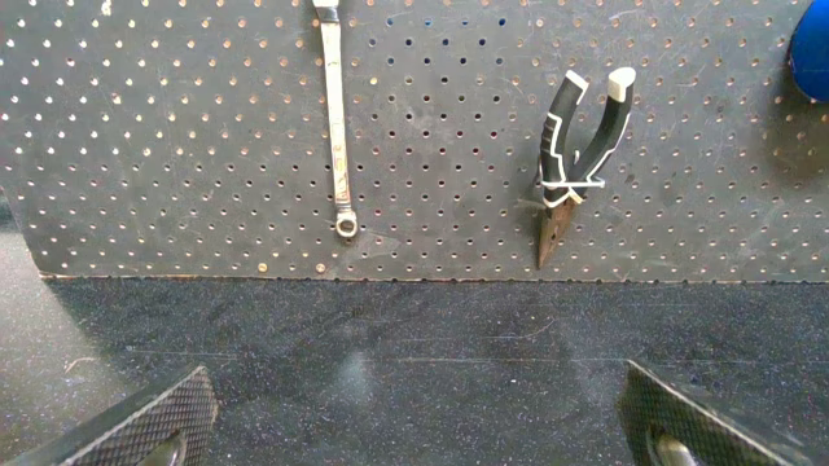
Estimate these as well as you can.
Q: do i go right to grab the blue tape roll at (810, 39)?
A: Yep.
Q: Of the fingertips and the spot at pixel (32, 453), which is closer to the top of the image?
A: The fingertips.
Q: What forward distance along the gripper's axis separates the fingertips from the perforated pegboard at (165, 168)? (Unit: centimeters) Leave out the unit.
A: 24.5
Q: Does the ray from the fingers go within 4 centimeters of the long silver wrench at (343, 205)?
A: Nope.
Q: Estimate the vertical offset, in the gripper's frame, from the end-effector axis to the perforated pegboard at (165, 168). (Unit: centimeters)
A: down by 3.0
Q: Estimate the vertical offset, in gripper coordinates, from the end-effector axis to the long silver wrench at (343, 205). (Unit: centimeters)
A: down by 5.9
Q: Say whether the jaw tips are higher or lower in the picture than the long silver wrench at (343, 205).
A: Lower.
